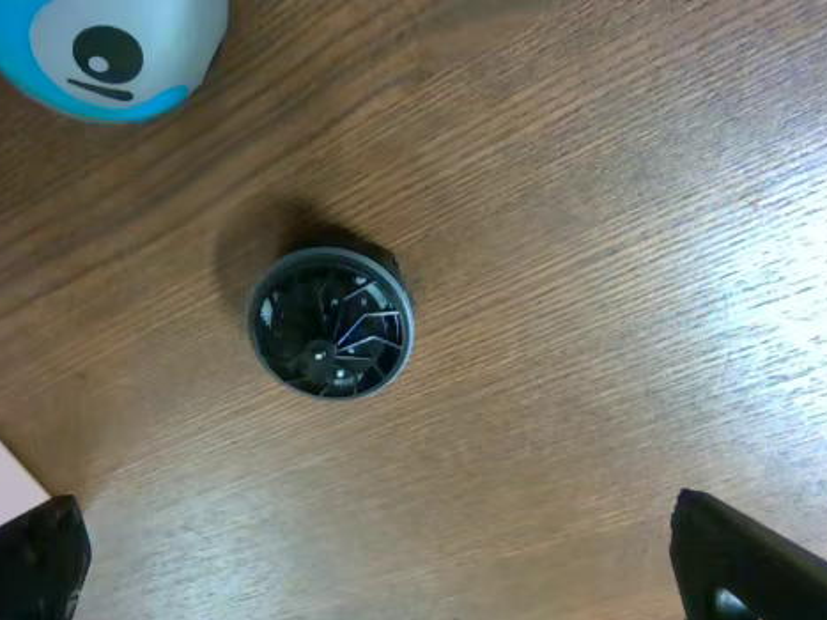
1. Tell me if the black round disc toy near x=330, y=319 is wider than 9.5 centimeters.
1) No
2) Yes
1
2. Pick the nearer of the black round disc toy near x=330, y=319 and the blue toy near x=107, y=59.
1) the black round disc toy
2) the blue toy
2
